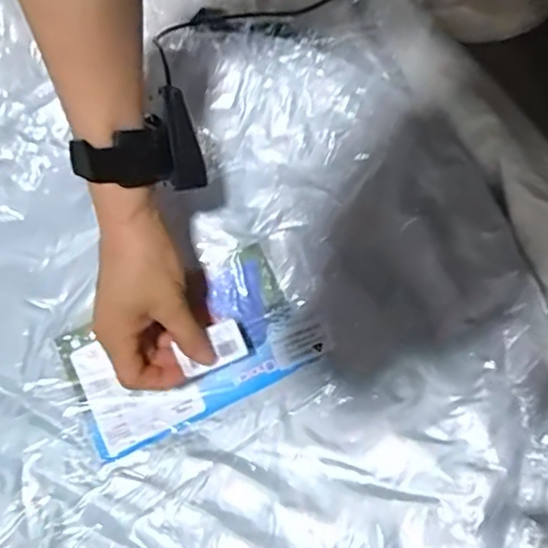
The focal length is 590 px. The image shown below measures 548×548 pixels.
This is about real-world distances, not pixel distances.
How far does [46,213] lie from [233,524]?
297 mm

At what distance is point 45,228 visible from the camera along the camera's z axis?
19.56 inches

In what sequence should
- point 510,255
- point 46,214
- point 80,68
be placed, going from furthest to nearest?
point 46,214 → point 510,255 → point 80,68

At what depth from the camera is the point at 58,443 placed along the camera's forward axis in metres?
0.43

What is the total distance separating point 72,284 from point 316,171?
0.22m

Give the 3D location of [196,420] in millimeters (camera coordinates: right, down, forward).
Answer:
(-59, 112, 448)

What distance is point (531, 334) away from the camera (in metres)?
0.44

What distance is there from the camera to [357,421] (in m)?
0.43

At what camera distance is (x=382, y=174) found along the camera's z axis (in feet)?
1.59

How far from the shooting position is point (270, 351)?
0.47 metres

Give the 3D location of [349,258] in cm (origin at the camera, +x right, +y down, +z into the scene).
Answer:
(6.2, -1.2, 47.6)

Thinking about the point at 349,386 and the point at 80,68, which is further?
the point at 349,386

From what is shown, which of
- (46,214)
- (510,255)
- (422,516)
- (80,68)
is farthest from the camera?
(46,214)

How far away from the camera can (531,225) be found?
45.1cm

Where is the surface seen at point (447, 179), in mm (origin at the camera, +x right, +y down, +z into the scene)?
(142, -78, 479)

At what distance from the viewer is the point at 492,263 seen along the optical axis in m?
0.46

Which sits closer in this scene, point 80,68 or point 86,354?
point 80,68

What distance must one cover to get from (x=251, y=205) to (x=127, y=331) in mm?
161

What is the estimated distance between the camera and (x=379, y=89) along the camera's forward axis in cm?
49.6

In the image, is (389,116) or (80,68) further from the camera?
(389,116)

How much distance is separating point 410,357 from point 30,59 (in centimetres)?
42.7

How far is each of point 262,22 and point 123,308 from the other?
0.30 metres

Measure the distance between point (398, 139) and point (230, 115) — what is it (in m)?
0.15
